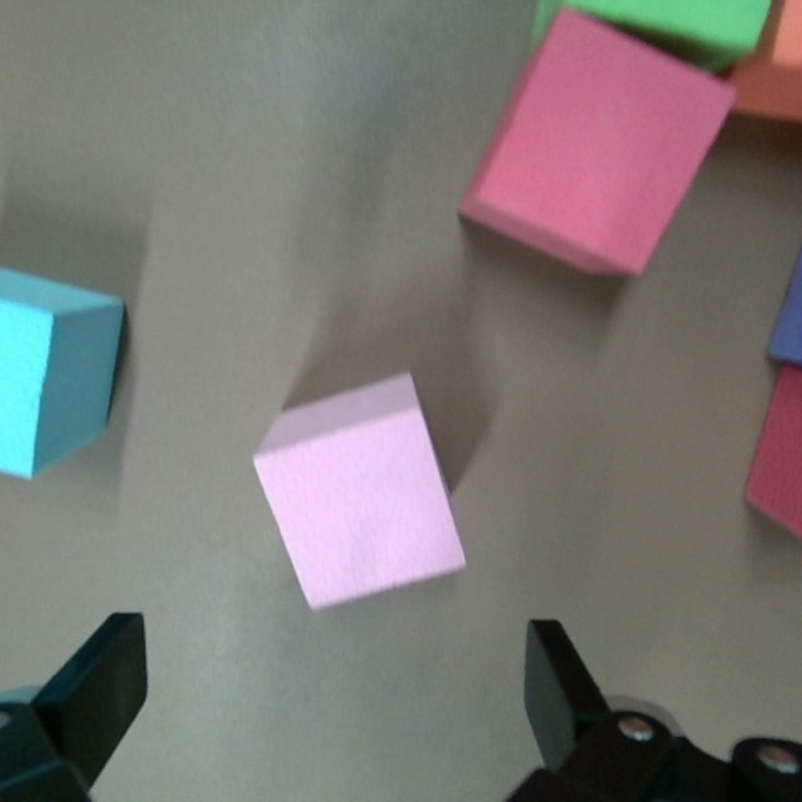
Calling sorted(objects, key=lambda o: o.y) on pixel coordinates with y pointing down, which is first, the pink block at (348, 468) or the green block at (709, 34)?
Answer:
The green block.
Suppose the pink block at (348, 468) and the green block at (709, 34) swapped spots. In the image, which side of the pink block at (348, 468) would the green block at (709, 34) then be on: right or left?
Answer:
Left.
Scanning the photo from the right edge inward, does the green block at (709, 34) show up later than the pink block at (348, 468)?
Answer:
No.
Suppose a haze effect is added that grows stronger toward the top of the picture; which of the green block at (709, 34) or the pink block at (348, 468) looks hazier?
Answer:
The green block.
